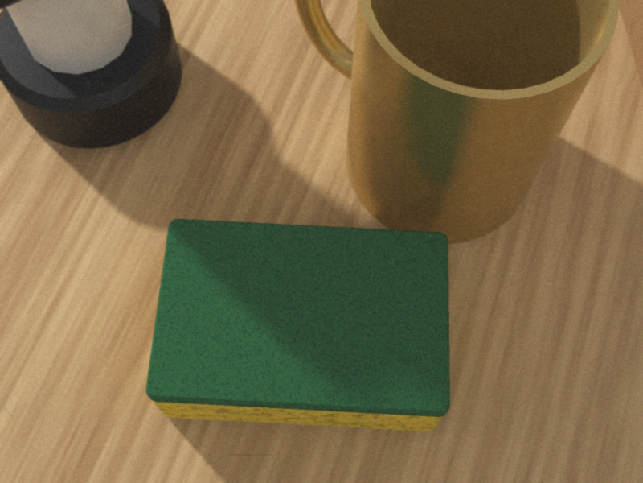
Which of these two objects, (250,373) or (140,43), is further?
(140,43)

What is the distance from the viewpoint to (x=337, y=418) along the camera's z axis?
10.70 inches

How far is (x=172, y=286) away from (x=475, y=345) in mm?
115

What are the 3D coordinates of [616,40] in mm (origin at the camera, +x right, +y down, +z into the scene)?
(132, -90, 357)

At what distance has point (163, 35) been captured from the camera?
0.32 metres

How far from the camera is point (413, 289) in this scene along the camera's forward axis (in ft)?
0.90

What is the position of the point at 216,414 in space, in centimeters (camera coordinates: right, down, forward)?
(-3.6, 6.0, 27.6)

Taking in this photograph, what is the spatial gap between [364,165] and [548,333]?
95 millimetres

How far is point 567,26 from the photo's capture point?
27.0 cm

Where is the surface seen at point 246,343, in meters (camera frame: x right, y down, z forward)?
(-0.025, 0.034, 0.265)

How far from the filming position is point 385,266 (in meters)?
0.28

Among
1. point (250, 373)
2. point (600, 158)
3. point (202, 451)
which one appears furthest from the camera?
point (600, 158)

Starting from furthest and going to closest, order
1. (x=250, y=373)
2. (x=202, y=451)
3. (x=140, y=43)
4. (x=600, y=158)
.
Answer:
(x=600, y=158) → (x=140, y=43) → (x=202, y=451) → (x=250, y=373)

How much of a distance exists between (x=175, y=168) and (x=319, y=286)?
0.307 ft

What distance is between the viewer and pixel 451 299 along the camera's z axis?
12.13 inches

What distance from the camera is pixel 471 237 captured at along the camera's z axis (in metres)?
0.32

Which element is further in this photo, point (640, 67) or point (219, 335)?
point (640, 67)

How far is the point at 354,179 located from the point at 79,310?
11.8cm

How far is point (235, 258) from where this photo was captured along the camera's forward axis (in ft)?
0.91

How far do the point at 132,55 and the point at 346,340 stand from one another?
14.0 centimetres

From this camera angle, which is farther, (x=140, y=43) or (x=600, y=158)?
(x=600, y=158)

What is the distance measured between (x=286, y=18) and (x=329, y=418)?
0.18 m

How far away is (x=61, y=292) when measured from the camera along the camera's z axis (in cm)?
30.8
